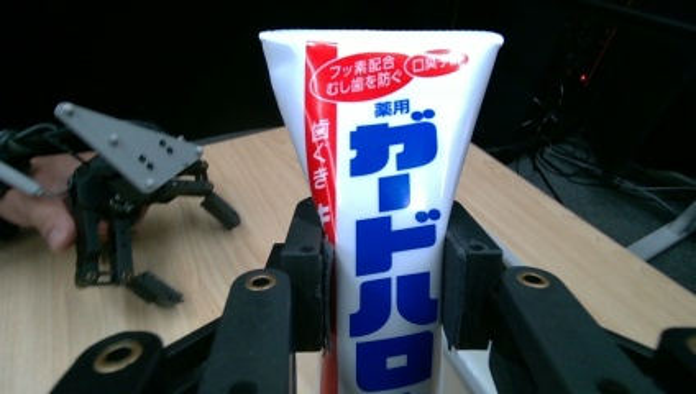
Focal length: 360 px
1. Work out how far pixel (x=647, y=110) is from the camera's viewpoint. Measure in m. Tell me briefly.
Around 1.481 meters.
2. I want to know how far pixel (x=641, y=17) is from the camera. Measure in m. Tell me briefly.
It's roughly 0.848 meters from the lens.
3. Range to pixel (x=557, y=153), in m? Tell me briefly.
Depth: 1.766 meters.
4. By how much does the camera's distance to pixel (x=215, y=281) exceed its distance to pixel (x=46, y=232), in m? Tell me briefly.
It's 0.068 meters farther away.
